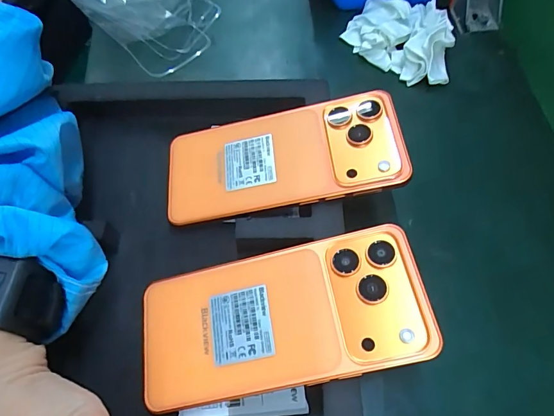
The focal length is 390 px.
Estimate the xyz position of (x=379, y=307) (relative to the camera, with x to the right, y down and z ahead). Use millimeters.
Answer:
(56, 53, 211)

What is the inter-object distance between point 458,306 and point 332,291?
90 mm

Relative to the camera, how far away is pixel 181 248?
0.871 feet

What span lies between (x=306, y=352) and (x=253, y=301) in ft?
0.137

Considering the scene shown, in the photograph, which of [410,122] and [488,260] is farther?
[410,122]

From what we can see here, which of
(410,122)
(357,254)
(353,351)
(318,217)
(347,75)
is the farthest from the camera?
(347,75)

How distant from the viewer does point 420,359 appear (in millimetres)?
197

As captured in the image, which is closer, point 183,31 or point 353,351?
point 353,351

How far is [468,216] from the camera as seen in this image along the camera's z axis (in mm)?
281

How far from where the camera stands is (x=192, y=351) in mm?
223

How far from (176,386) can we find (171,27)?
0.324 meters

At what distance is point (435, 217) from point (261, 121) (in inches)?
5.71

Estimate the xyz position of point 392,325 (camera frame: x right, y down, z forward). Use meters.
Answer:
(0.061, 0.062, 0.205)

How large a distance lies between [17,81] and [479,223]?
0.305 m

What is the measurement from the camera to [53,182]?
0.223m

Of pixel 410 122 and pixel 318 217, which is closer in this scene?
pixel 318 217

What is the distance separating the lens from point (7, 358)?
0.179 meters

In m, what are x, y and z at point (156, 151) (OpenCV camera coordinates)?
(-0.094, -0.044, 0.304)

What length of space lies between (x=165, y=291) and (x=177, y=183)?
0.258 ft

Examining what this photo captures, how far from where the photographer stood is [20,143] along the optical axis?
0.204 metres

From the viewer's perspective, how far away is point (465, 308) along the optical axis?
24.9cm

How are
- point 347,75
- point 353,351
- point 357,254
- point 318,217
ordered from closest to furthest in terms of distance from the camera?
point 353,351
point 357,254
point 318,217
point 347,75

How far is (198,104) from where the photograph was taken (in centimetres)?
30.5
